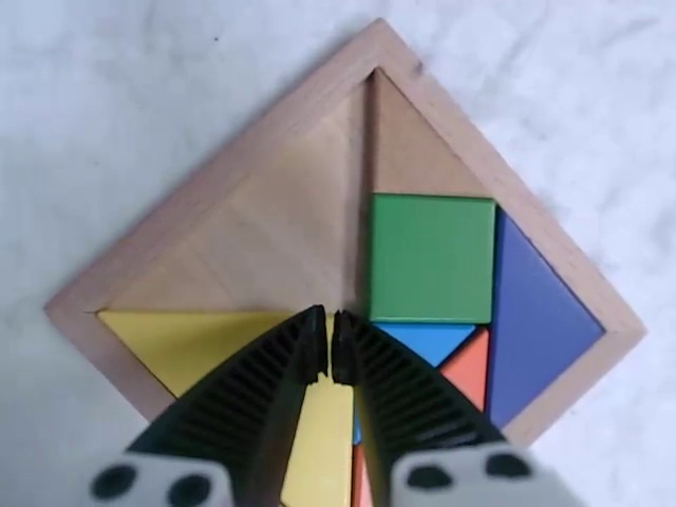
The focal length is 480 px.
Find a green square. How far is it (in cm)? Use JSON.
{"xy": [431, 258], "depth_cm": 13.2}
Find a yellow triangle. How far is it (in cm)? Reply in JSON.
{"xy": [181, 343], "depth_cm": 13.1}
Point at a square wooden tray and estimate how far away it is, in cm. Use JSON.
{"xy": [222, 175], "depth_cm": 13.2}
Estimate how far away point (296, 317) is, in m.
0.12
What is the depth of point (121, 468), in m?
0.07
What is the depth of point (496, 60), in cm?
14.2
